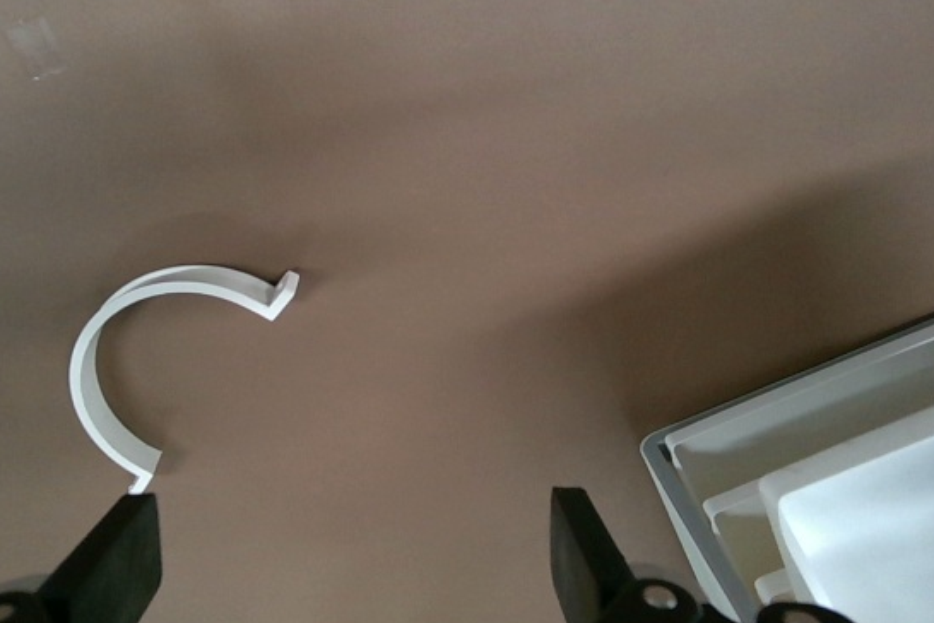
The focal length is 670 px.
(1) how far left or right do the fingers have to go to be in line with the white curved strip located at [86, 372]
Solution: 19.5 cm to the left
(2) How far is it, along the gripper's heading, from the fingertips to the white curved strip located at [86, 372]?
Solution: 26.3 cm
